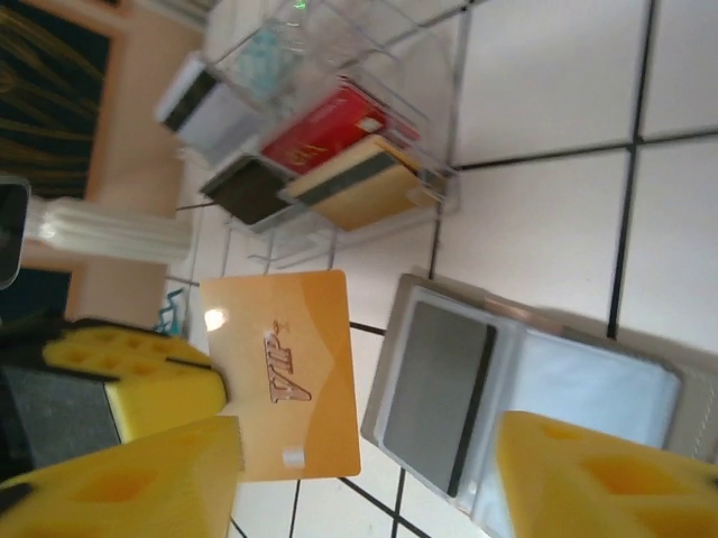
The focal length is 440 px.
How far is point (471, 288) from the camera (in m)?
0.23
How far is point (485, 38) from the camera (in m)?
0.24
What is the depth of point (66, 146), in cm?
61.8
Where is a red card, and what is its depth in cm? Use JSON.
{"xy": [348, 117], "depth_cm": 22.8}
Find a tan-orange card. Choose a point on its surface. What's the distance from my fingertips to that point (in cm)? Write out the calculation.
Where the fingertips would meet: at (368, 437), depth ≈ 9.3 cm
Tan-orange card: at (277, 327), depth ≈ 16.4 cm
Forward = object depth − fingertip depth = 16.4 − 9.3 = 7.1 cm
Right of the fingertips ≈ -3.2 cm
Down from the fingertips ≈ -1.4 cm
Straight-line distance = √(forward² + right² + down²) = √(7.1² + (-3.2)² + (-1.4)²) = 7.9 cm
